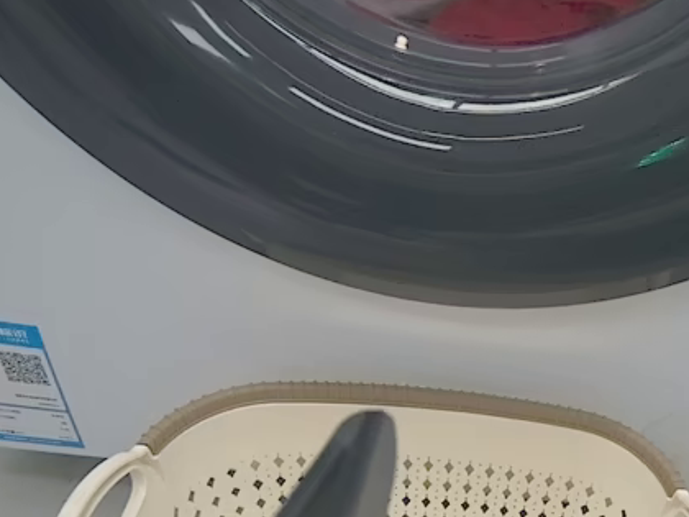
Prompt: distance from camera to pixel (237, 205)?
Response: 363mm.

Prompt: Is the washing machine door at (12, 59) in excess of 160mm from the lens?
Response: Yep.

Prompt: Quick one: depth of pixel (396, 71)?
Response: 356mm.

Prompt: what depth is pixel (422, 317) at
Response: 423mm.

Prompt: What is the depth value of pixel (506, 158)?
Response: 333mm.

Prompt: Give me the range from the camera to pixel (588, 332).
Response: 406mm.

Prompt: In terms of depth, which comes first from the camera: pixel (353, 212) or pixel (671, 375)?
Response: Pixel (353, 212).

